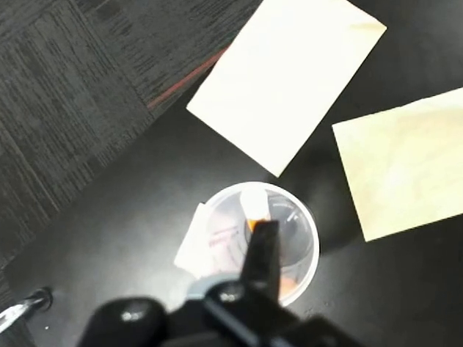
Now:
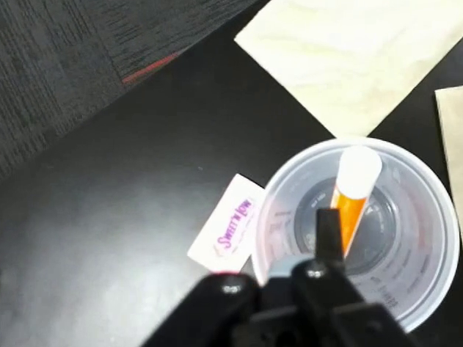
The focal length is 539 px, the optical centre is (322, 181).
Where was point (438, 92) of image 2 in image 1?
[334, 126]
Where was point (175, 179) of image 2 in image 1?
[159, 212]
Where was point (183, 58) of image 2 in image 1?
[153, 127]
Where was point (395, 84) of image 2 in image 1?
[303, 125]
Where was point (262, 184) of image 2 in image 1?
hidden
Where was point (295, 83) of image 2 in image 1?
[232, 134]
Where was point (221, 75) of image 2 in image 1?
[180, 135]
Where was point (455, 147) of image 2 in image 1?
[350, 165]
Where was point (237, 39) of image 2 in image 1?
[188, 107]
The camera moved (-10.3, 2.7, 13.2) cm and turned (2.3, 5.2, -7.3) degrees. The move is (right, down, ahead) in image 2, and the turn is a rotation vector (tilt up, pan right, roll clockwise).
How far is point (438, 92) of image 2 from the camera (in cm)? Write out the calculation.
In image 1: (334, 126)
Lens distortion: small
With the camera's turn undone = (334, 126) rotated by (-2.3, -5.2, 7.3) degrees = (291, 147)
Disparity in x = 291 − 438 = -147 px
Pixels from centre = 291 − 322 = -31 px
Depth = (focal length × move right − pixels from centre × move ahead) / disparity = (539 × (-10.3) − (-31) × 13.2) / (-147) = (-5551.7 − (-409.2)) / (-147) = -5142.5 / (-147) = 35.0 cm
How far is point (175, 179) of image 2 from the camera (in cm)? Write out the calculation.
In image 1: (159, 212)
Lens distortion: small
With the camera's turn undone = (159, 212) rotated by (-2.3, -5.2, 7.3) degrees = (99, 210)
Disparity in x = 99 − 175 = -76 px
Pixels from centre = 99 − 322 = -223 px
Depth = (focal length × move right − pixels from centre × move ahead) / disparity = (539 × (-10.3) − (-223) × 13.2) / (-76) = (-5551.7 − (-2943.6)) / (-76) = -2608.1 / (-76) = 34.3 cm
